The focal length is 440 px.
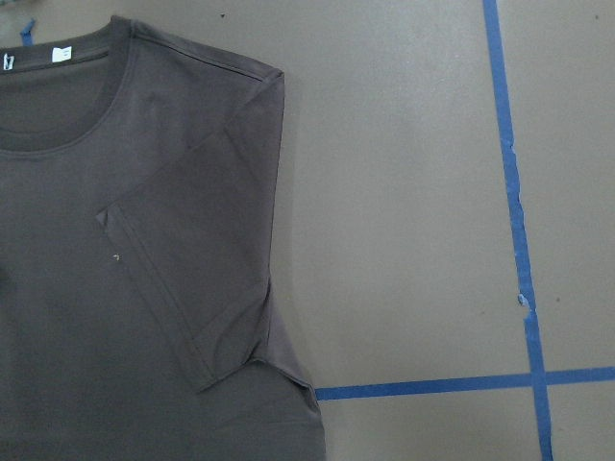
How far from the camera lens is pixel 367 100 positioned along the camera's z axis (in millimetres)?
358

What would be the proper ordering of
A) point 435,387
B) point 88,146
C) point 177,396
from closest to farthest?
point 435,387, point 177,396, point 88,146

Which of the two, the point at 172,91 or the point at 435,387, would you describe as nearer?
the point at 435,387

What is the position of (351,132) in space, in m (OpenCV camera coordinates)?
(0.034, -0.079, 0.359)

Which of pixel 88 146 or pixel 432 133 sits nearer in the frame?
pixel 432 133

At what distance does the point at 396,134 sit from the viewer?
35.4 centimetres

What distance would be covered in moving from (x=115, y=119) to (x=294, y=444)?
1.023ft

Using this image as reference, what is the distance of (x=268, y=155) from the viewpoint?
1.201 ft

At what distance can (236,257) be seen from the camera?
0.365 m

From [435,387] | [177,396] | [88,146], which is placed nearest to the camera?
[435,387]

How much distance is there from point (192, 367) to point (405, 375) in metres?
0.171

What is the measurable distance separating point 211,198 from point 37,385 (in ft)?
0.737

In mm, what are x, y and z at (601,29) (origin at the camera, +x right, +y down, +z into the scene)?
(222, -152, 335)

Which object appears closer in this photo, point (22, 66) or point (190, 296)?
point (190, 296)

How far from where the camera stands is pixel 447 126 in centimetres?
34.8

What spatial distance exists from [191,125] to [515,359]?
318 mm

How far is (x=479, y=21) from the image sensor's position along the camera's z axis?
1.144 feet

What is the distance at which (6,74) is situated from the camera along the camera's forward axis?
405 millimetres

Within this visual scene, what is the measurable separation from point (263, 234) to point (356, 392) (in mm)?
145

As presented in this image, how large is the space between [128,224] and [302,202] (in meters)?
0.152

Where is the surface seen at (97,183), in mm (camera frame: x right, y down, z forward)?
(-184, -39, 388)

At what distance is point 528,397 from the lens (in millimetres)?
330

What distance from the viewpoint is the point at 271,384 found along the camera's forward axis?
1.169 feet
